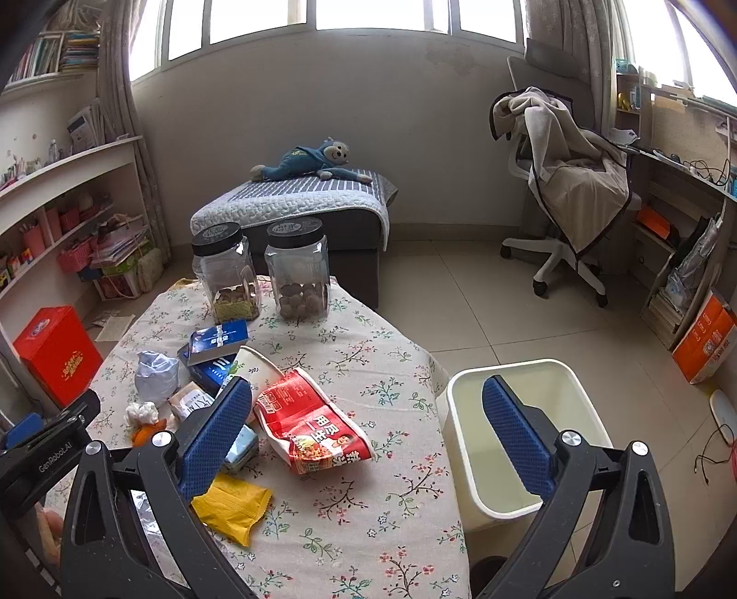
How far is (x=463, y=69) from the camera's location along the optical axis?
0.909 m

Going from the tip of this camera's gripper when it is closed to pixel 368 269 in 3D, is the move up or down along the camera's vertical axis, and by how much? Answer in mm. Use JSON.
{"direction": "up", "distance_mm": 124}

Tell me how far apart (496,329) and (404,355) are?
1.809 ft

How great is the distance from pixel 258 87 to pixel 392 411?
1.313 meters

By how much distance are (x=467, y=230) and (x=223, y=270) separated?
124.4 centimetres

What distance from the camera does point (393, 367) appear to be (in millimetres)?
396

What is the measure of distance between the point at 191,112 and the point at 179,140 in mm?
150

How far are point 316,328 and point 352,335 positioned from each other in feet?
0.199

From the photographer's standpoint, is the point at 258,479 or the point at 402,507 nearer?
the point at 402,507

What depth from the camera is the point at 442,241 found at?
1.377 m

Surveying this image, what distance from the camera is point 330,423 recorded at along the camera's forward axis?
0.949 ft

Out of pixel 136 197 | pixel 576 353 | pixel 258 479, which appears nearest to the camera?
pixel 258 479

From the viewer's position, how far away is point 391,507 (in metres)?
0.235

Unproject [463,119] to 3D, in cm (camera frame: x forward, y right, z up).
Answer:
(105.8, 43.3, 83.2)

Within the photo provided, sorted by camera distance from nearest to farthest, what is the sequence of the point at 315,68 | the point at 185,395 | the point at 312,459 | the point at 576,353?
the point at 312,459 → the point at 185,395 → the point at 576,353 → the point at 315,68

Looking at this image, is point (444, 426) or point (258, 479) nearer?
point (258, 479)

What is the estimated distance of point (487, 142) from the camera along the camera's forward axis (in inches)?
44.11

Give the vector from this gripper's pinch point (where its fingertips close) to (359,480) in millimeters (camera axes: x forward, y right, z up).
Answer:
(133, -11, -156)

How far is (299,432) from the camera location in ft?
0.897

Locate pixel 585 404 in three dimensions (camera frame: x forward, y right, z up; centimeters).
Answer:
(30.8, 31.9, -15.2)

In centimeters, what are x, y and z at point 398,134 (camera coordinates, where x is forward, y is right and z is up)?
(109.8, 12.9, 73.4)

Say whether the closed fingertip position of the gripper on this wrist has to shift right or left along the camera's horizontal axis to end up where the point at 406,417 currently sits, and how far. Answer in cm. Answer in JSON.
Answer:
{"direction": "right", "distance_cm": 4.6}

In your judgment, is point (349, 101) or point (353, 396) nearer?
point (353, 396)

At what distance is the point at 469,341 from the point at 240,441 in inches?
27.54

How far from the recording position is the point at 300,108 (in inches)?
39.19

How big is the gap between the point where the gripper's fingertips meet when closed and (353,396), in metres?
0.245

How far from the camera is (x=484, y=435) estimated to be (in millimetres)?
462
